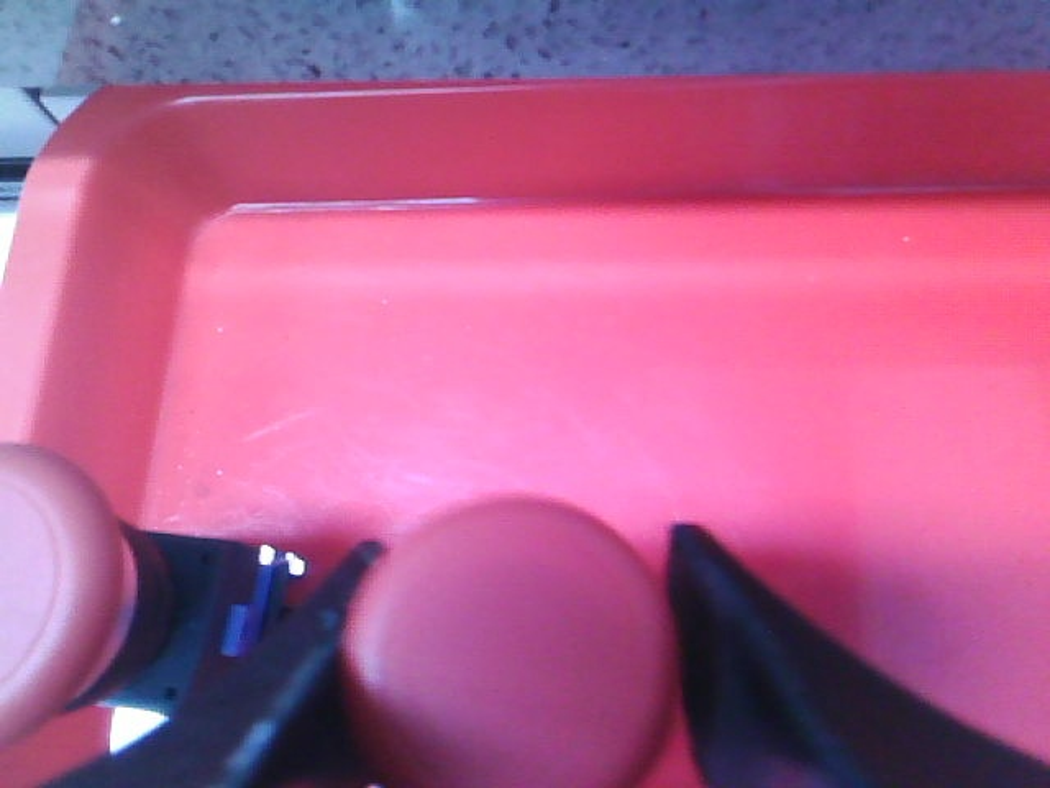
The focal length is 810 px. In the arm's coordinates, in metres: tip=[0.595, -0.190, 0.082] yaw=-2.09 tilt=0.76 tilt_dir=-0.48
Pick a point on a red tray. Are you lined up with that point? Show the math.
Red tray: pixel (307, 319)
Going straight down, the gripper lands at: (540, 597)
Offset right in the picture ≈ -0.056 m
Offset up in the picture ≈ 0.072 m
Picture right, in the arm's axes = (cos(yaw), sin(yaw)) = (cos(-2.09), sin(-2.09)) = (-0.496, -0.868)
Picture up, in the arm's axes = (-sin(yaw), cos(yaw)) = (0.868, -0.496)
Move = offset right * picture right + offset up * picture up = -0.056 * (-0.496, -0.868) + 0.072 * (0.868, -0.496) = (0.090, 0.013) m
New position = tip + move = (0.595, -0.190) + (0.090, 0.013) = (0.685, -0.177) m
Length of the move = sqrt(0.090^2 + 0.013^2) = 0.091 m
Lined up (within 0.02 m)? 0.091 >= 0.02, so no
